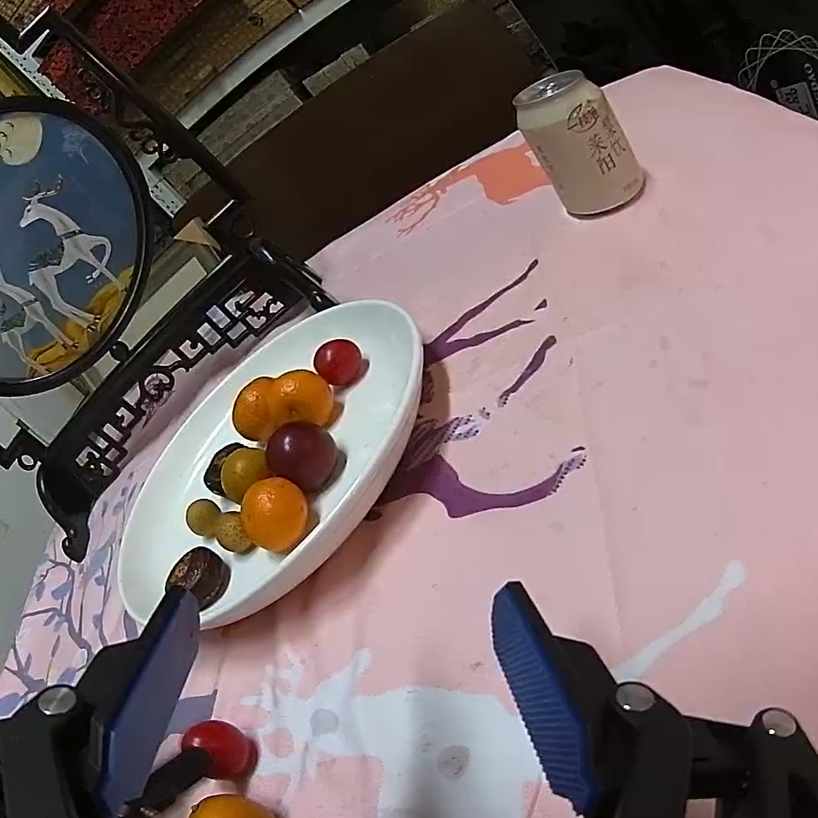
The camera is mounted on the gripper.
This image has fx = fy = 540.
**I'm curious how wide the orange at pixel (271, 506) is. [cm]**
3.5

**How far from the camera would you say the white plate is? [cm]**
31.0

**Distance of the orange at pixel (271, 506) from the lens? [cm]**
26.7

